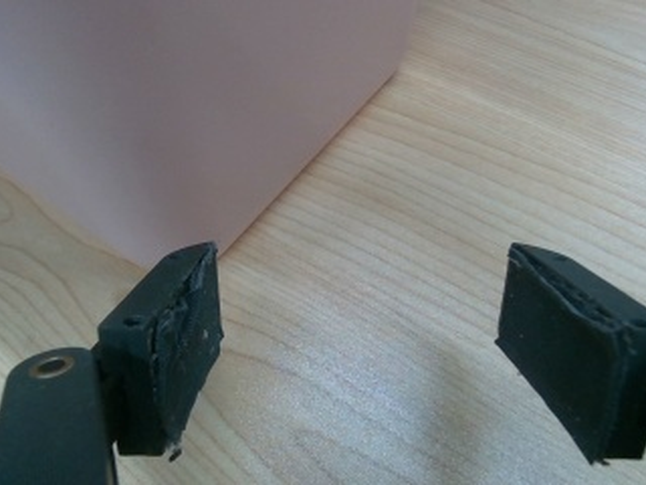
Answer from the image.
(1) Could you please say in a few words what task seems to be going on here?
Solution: Possibly a gripper positioning near an object
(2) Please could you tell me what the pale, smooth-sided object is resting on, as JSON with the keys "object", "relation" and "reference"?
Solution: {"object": "pale smooth-sided object", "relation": "on", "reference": "light wood-grain surface"}
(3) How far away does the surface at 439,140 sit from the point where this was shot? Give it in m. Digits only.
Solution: 0.170
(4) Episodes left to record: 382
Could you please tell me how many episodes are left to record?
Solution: 382 episodes
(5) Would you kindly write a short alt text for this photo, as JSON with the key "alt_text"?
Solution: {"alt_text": "Two dark gripper fingers held open above a light wood-grain surface, with a plain pale pinkish object at the upper left"}
